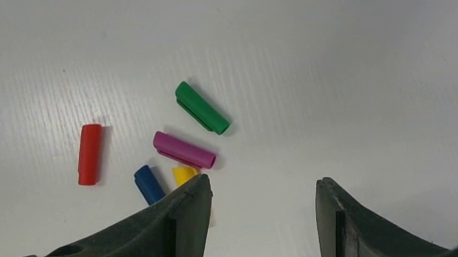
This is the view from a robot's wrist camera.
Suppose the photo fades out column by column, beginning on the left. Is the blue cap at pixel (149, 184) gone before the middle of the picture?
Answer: yes
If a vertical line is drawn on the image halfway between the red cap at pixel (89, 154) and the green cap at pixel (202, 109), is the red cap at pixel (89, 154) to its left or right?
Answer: left
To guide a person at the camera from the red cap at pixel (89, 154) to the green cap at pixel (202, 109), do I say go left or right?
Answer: right
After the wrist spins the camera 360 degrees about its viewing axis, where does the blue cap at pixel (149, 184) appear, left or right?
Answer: left
